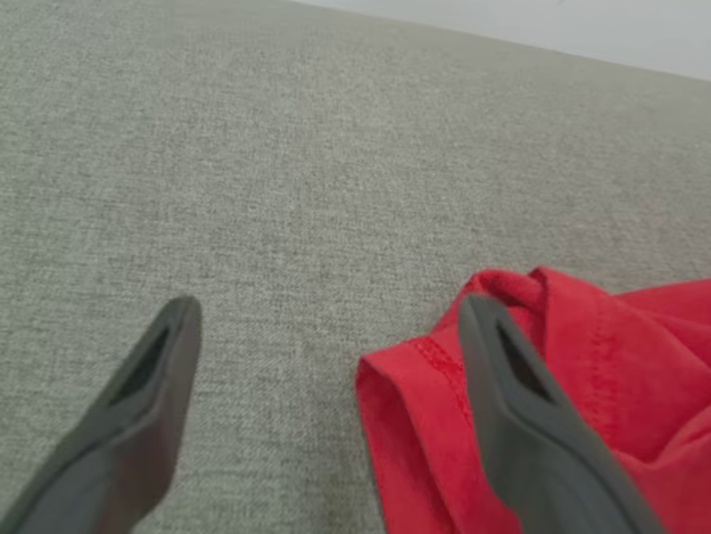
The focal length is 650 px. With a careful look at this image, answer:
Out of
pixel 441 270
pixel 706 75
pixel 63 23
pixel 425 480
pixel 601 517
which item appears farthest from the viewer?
pixel 706 75

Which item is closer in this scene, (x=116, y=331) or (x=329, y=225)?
(x=116, y=331)

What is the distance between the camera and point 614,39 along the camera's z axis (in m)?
0.593

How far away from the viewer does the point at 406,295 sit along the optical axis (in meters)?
0.184

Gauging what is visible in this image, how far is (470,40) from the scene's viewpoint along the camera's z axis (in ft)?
1.221

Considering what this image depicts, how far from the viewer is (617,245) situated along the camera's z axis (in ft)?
0.742

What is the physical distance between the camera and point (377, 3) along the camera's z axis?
21.12 inches

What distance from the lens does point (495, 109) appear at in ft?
0.939

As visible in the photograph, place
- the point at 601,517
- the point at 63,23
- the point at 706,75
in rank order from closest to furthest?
the point at 601,517 → the point at 63,23 → the point at 706,75

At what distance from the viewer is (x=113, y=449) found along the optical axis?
74 millimetres

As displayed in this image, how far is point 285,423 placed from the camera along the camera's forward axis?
14.8 cm

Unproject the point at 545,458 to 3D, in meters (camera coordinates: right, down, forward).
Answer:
(0.021, 0.022, 0.075)

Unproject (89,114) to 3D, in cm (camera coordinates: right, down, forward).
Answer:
(-9.0, -5.1, 21.1)

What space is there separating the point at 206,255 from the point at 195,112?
74 mm

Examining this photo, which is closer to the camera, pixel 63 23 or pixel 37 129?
pixel 37 129

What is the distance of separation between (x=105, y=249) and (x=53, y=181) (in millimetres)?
32

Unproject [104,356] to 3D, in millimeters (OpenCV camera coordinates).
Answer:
(-59, 21, 148)

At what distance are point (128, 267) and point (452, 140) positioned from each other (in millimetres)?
139

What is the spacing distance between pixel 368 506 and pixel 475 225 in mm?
105

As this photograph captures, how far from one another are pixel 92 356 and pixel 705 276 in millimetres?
196

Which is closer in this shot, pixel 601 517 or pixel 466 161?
pixel 601 517

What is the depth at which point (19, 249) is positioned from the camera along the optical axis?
0.535 ft

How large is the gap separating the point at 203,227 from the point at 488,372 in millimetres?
118
